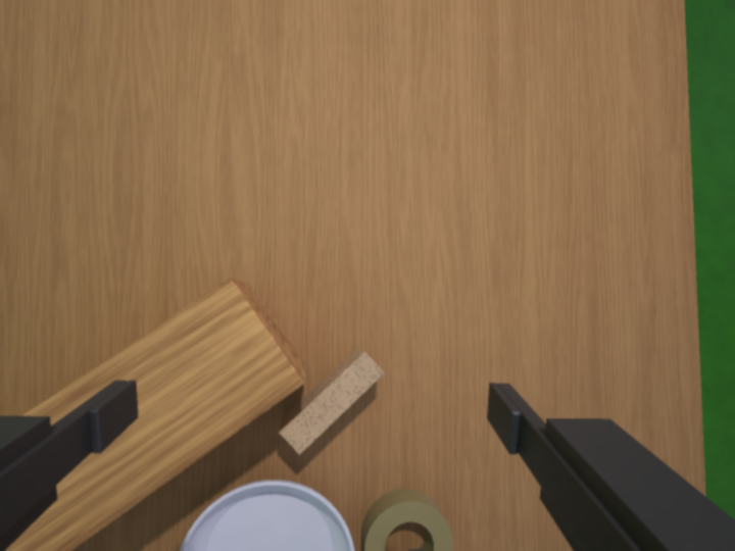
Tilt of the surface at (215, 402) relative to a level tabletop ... 0°
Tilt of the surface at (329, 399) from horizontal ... 0°
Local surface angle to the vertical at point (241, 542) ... 90°
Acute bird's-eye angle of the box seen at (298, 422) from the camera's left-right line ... 43°
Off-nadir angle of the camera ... 8°
